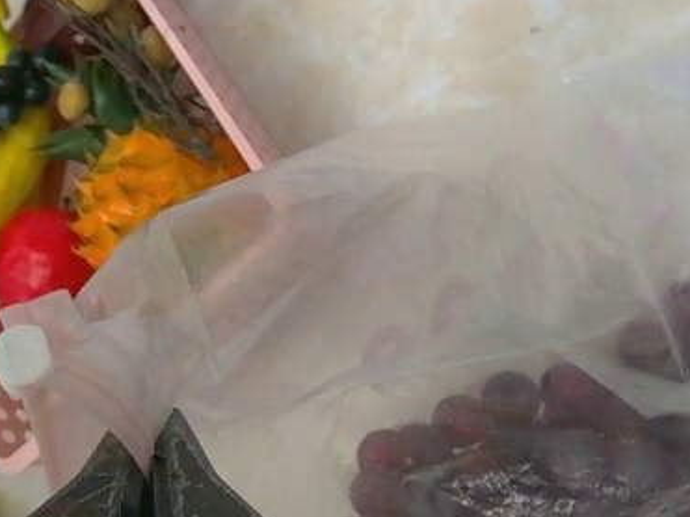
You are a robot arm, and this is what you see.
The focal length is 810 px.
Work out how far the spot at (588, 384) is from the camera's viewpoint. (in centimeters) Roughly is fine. Roughly 34 cm
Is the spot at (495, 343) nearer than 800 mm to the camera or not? Yes
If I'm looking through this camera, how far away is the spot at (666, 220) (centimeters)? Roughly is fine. Roughly 36 cm
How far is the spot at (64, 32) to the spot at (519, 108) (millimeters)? Roughly 258 mm
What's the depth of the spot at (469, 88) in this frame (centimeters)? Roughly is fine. Roughly 41 cm
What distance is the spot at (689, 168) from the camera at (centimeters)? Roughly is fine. Roughly 36 cm
